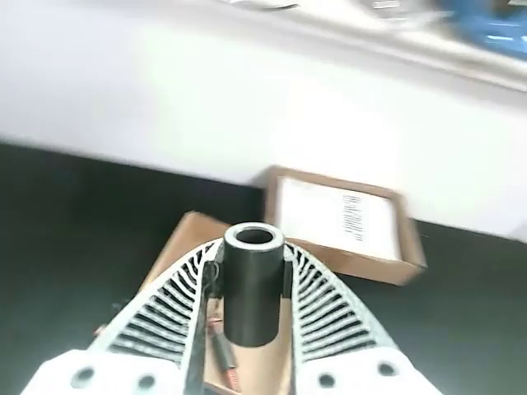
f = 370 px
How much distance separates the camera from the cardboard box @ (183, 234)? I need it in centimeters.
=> Approximately 42.2 centimeters
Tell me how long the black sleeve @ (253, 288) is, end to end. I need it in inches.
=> Approximately 1.7 inches
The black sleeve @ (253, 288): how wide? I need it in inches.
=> Approximately 0.8 inches
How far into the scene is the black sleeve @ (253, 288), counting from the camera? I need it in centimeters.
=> Approximately 11.9 centimeters
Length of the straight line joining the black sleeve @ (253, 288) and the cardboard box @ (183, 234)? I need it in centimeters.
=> Approximately 31.8 centimeters
